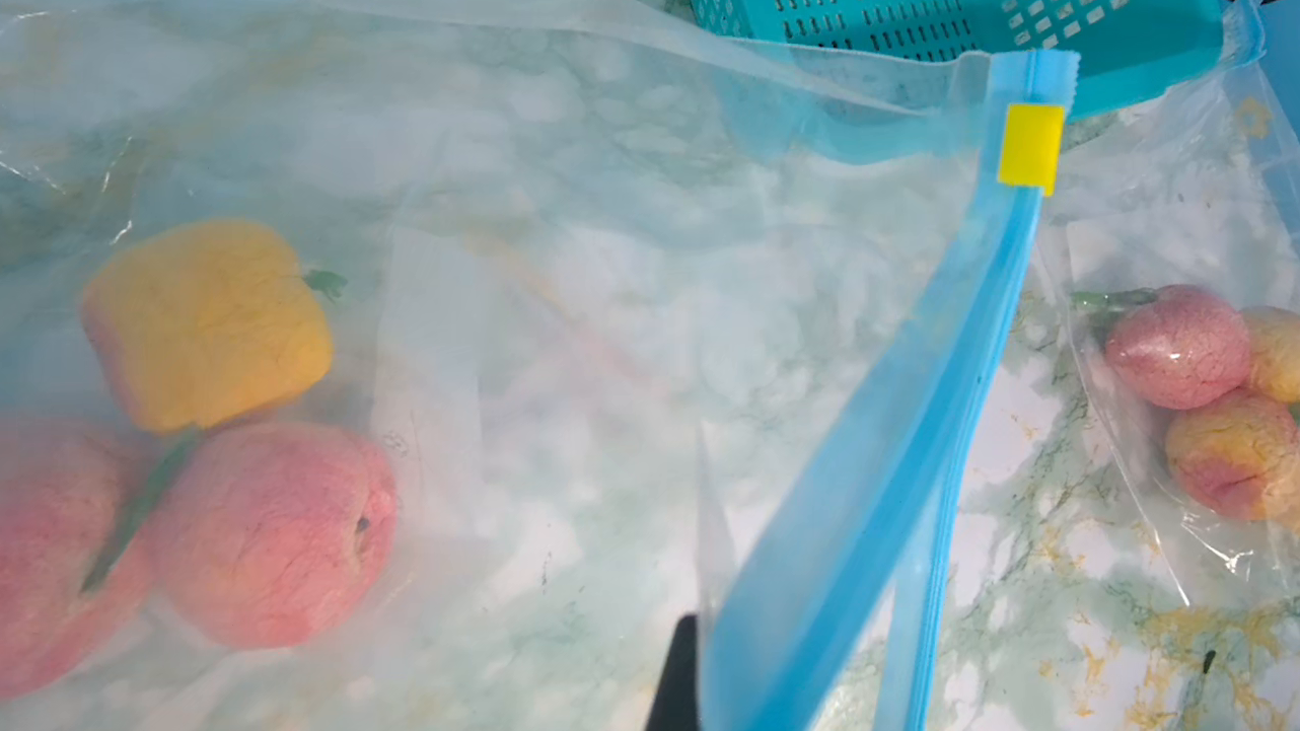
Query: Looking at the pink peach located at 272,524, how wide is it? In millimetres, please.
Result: around 69 millimetres
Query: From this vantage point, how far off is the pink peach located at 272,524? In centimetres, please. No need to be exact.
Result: around 21 centimetres
